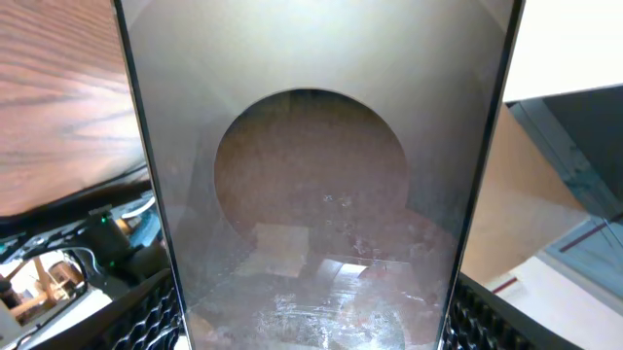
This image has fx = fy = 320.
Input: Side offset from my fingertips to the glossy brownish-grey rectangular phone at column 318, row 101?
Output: 0.2 cm to the right.
